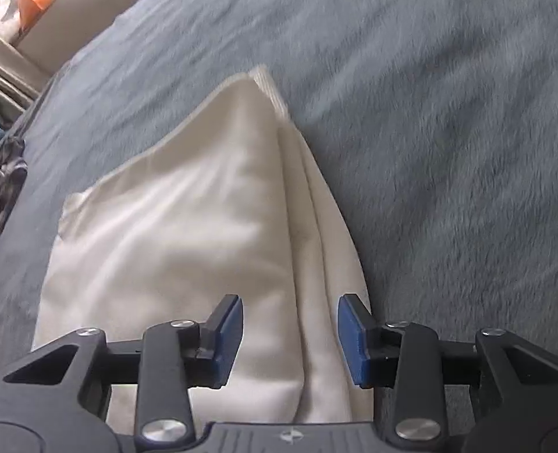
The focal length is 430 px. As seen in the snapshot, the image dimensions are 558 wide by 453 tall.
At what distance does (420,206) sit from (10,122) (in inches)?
68.91

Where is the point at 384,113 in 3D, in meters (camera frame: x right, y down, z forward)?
(0.055, -0.059, 0.217)

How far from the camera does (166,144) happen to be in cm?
27.6

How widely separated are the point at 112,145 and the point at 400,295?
1.221 feet

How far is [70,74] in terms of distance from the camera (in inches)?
33.36

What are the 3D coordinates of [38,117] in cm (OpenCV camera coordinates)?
(-55.1, -24.0, 85.7)

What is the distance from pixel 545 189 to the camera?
145 mm

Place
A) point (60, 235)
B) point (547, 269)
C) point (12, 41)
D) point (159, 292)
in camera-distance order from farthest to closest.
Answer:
1. point (12, 41)
2. point (60, 235)
3. point (159, 292)
4. point (547, 269)

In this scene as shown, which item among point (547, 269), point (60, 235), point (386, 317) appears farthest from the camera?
point (60, 235)

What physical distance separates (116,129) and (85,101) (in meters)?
0.22

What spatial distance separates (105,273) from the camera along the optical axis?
0.26 meters

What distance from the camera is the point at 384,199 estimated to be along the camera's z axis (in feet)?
0.64

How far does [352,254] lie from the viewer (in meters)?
0.19

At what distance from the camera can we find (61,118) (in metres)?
0.67

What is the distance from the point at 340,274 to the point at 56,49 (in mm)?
1833

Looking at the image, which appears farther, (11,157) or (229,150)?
(11,157)

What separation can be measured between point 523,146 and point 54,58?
6.218ft

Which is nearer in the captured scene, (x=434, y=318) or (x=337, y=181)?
(x=434, y=318)

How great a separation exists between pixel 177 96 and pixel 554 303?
0.36m

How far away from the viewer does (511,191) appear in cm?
15.5

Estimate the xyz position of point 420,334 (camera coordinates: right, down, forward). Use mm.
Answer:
(32, 25, 92)

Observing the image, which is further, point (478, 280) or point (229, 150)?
point (229, 150)

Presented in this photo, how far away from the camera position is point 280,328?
0.576ft
